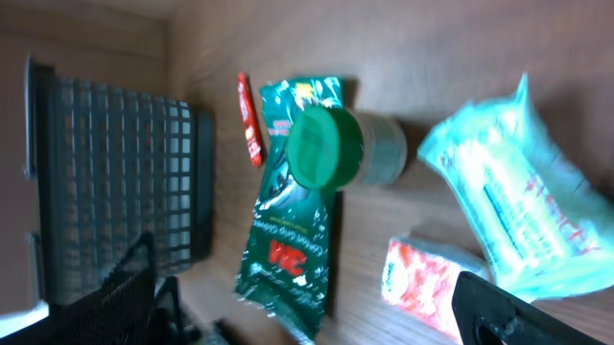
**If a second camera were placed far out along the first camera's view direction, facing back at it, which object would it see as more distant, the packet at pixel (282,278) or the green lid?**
The green lid

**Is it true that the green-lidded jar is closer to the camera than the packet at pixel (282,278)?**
Yes

